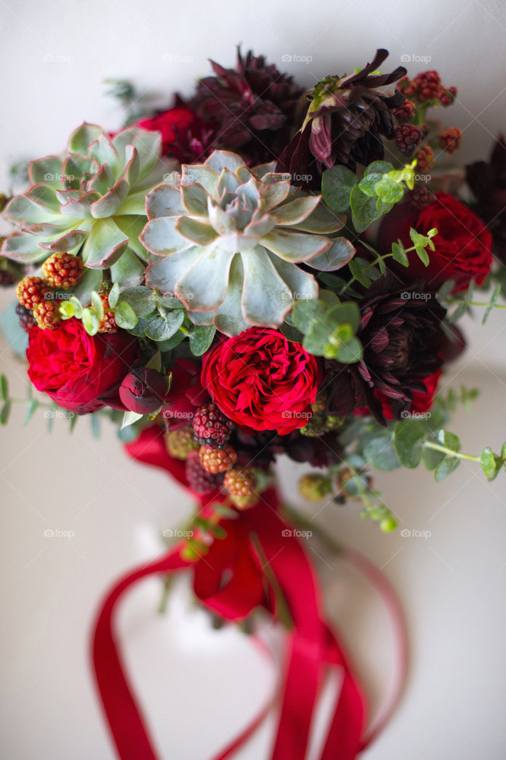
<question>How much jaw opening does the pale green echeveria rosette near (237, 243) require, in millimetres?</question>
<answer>~90 mm.</answer>
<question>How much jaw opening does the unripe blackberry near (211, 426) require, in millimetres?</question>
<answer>~19 mm.</answer>
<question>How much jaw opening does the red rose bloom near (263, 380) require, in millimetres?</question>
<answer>~56 mm.</answer>
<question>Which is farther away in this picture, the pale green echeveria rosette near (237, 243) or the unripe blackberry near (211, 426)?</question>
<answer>The unripe blackberry.</answer>
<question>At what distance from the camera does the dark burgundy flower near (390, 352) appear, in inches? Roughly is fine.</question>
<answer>~11 in.</answer>
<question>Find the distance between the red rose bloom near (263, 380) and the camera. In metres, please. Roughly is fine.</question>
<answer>~0.29 m.</answer>
